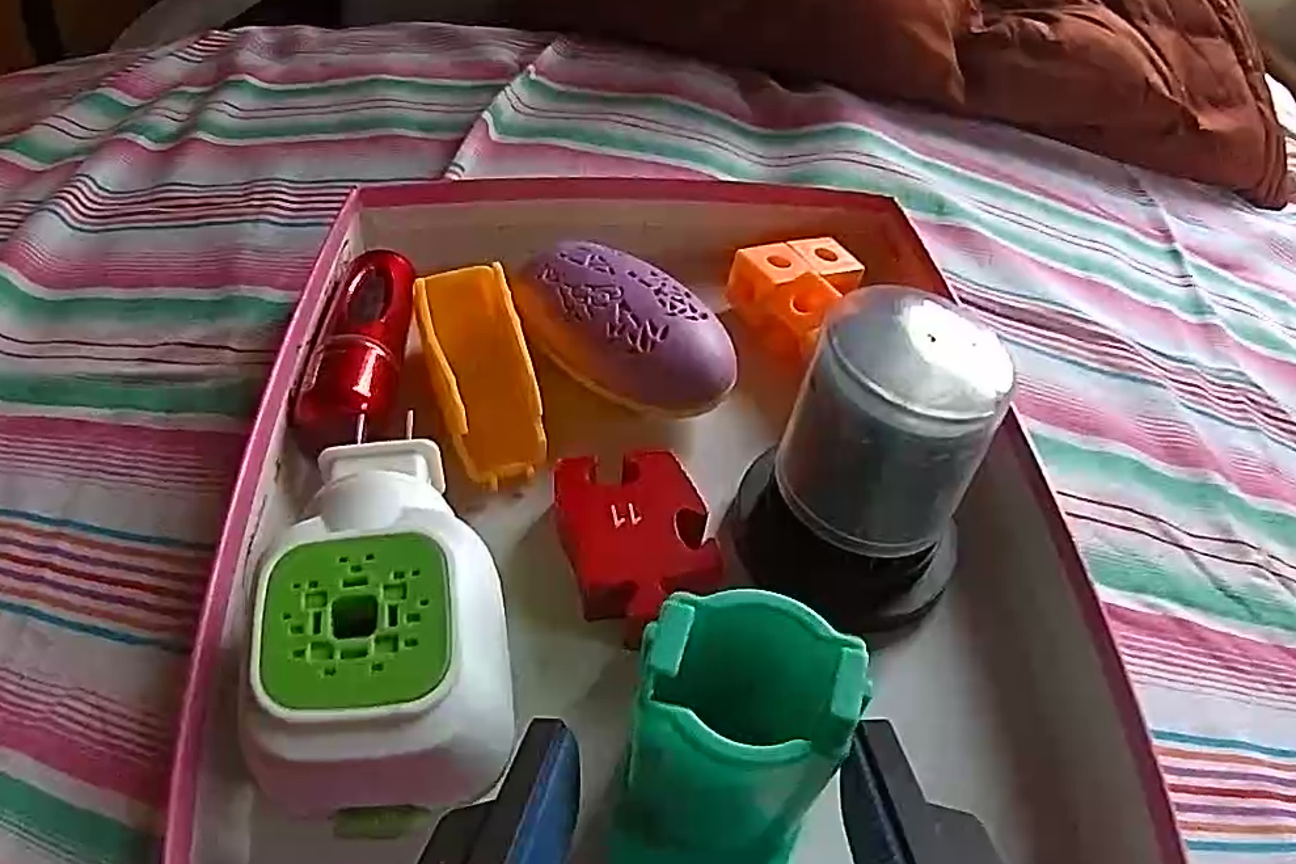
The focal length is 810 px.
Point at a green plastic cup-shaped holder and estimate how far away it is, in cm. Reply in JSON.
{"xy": [733, 763], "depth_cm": 10.7}
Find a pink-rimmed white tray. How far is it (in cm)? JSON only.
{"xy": [1105, 657], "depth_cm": 15.9}
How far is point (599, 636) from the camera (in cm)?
17.8
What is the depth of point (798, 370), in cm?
22.8
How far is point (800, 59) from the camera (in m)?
0.375
